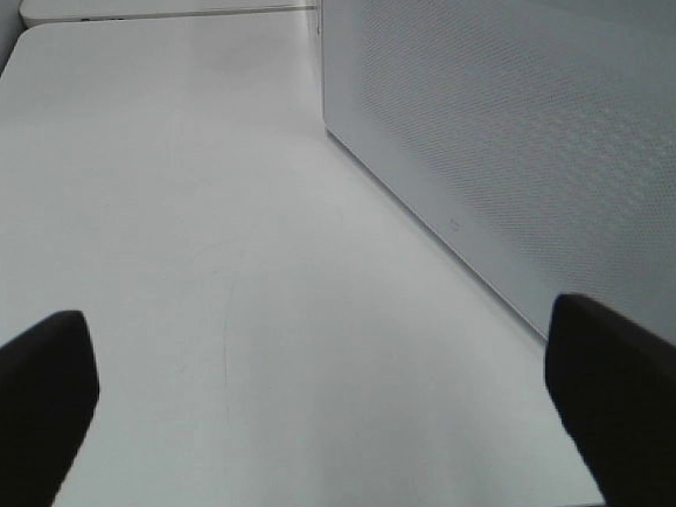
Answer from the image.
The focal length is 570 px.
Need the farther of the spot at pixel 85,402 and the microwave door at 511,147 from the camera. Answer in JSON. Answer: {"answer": "microwave door at 511,147"}
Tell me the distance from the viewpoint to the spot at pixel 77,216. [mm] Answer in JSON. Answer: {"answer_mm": 492}
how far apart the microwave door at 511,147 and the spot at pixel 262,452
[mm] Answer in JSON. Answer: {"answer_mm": 243}
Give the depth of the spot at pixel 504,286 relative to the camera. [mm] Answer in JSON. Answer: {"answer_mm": 428}
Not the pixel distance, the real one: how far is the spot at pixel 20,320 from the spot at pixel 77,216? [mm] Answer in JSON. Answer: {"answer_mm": 104}
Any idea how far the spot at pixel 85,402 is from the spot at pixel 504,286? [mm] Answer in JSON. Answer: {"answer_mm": 356}
